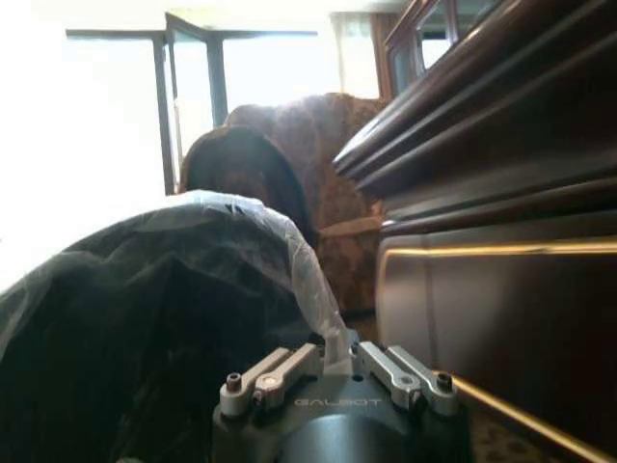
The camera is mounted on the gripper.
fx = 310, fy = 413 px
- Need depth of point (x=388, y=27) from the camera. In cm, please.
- ~358.4 cm
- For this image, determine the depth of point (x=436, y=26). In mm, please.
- ~2803 mm
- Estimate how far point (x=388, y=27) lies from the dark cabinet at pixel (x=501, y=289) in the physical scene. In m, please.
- ~3.889 m
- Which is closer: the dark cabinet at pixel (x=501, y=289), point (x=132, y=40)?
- the dark cabinet at pixel (x=501, y=289)
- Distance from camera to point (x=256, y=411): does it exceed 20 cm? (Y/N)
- N
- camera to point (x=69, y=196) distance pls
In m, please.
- ~2.774 m
